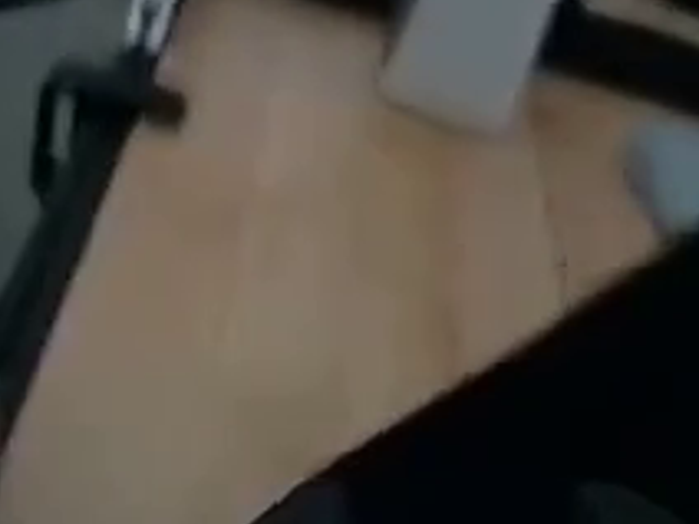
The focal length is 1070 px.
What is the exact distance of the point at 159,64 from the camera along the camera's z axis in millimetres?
519

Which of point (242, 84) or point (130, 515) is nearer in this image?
point (130, 515)

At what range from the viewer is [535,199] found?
524 mm

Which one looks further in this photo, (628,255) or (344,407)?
(628,255)

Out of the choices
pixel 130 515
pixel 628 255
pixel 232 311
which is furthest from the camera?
pixel 628 255

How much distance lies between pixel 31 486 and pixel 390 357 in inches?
5.69

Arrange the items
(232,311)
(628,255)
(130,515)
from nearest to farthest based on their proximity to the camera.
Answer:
1. (130,515)
2. (232,311)
3. (628,255)

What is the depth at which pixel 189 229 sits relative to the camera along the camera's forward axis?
42.7cm

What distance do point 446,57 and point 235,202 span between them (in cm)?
14.7

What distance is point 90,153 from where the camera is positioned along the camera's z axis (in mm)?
448

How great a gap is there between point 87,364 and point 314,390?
3.10 inches

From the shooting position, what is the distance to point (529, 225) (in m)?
0.503

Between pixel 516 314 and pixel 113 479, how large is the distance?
19.4 cm

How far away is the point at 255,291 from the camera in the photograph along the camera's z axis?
410 mm

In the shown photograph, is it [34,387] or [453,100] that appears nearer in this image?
[34,387]

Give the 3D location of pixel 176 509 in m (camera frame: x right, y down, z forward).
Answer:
(-0.052, 0.075, 0.319)

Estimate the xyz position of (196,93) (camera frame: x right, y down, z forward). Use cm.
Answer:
(-7.2, -7.8, 50.9)

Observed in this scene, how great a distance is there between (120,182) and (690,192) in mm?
280

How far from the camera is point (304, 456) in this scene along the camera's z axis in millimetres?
351

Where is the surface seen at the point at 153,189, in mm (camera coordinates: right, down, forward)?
(-80, -29, 442)

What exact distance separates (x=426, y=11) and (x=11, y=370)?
0.280 metres

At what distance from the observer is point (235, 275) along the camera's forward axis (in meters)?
0.414

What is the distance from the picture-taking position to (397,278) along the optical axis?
1.449 ft
